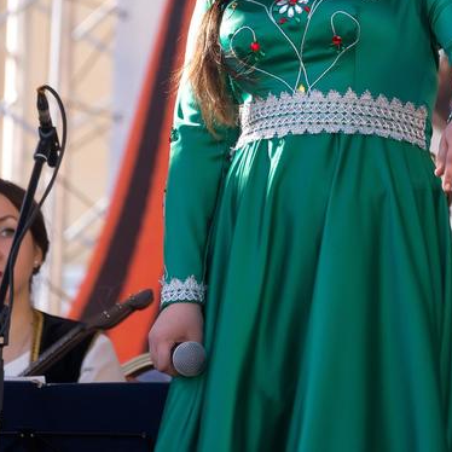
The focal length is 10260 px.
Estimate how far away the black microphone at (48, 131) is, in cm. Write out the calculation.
Edge pixels: (45, 85), (45, 161)
Actual size across the line of sight ≈ 12.4 cm
Apparent size = 161 − 85 = 76 px
Distance from the camera = focal length × actual size / apparent size = 10260 × 12.4 / 76 = 1674.0 cm
